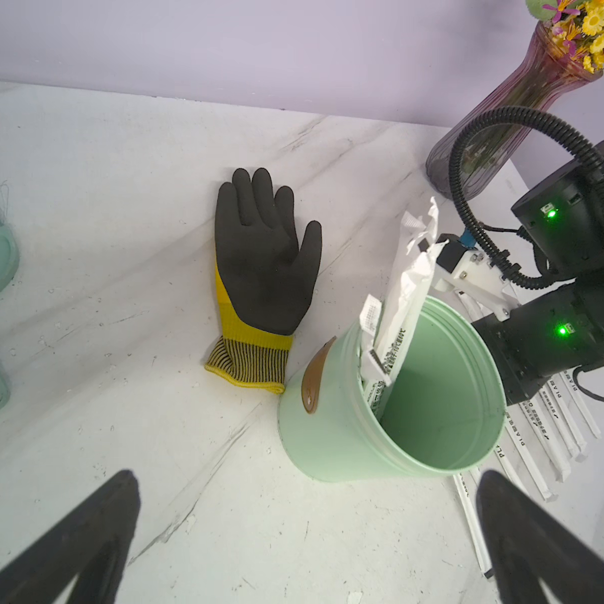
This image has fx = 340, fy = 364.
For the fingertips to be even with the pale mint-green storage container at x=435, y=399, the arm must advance 5.3 inches.
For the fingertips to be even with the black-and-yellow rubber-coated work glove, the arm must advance 10.5 inches.
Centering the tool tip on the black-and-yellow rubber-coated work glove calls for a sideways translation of 1.8 inches to the left.
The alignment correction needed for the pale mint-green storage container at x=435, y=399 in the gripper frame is 3.7 inches to the right and 3.6 inches down.
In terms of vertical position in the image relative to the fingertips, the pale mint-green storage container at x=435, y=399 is further up.
